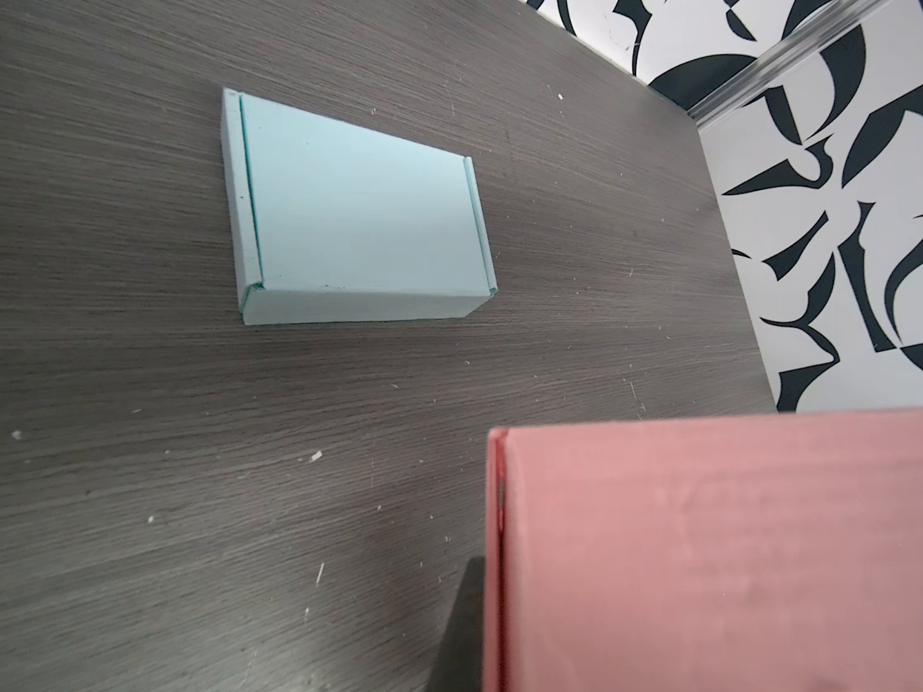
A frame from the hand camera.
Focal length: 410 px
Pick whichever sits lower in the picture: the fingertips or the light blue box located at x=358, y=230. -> The fingertips.
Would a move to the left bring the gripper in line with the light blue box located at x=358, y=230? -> Yes.
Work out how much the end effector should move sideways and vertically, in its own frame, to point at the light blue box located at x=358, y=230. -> Left 3.1 inches and up 1.6 inches.
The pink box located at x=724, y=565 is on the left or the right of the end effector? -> Right.
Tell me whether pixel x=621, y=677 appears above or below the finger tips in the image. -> Below.
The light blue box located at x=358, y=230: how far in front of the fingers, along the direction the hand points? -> ~7.0 inches.
